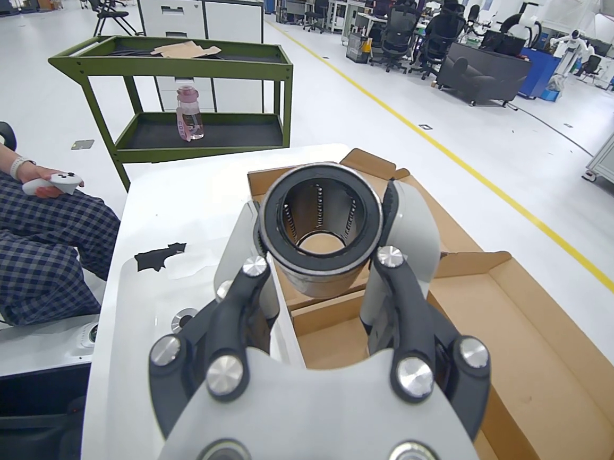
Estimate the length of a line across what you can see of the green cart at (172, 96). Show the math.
Physical span ≈ 67.5 cm
Opposite edges: (94, 117), (292, 65)
Span in the image = sqrt((292 - 94)^2 + (117 - 65)^2) = 205 px
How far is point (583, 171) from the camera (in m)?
2.203
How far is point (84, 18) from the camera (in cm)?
385.0
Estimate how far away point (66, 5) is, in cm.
434.6
